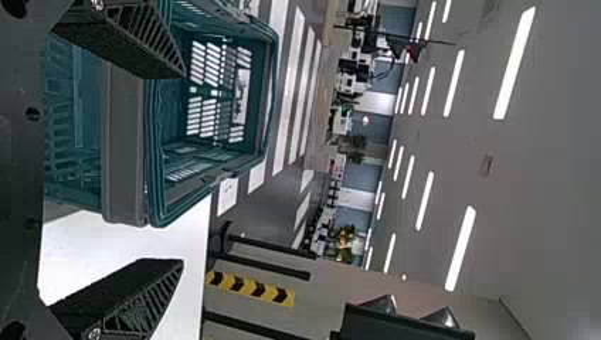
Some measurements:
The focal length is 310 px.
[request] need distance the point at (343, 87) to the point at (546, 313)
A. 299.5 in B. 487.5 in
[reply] A. 299.5 in
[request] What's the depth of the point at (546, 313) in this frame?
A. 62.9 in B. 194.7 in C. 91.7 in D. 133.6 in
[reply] C. 91.7 in
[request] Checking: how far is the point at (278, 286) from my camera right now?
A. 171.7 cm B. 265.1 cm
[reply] B. 265.1 cm
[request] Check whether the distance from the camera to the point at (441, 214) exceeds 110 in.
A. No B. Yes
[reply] B. Yes
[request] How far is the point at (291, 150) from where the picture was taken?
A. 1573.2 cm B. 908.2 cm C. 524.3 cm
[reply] C. 524.3 cm
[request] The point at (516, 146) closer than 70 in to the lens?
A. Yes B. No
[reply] B. No
